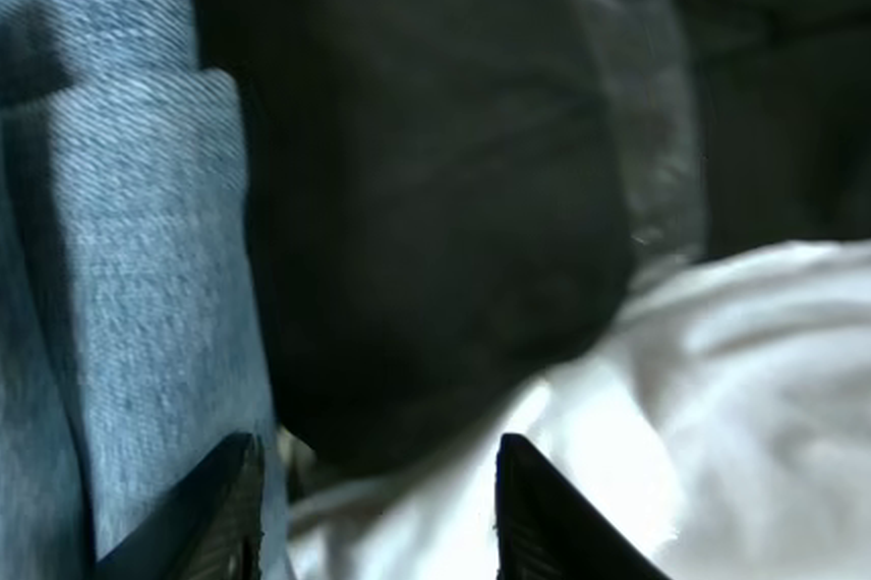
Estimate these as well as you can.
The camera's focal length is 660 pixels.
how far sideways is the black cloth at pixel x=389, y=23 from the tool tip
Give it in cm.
0.2 cm right.
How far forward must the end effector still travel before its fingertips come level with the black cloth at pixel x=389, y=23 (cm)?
13.1 cm.
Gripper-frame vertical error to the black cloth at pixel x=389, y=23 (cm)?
4.2 cm up.
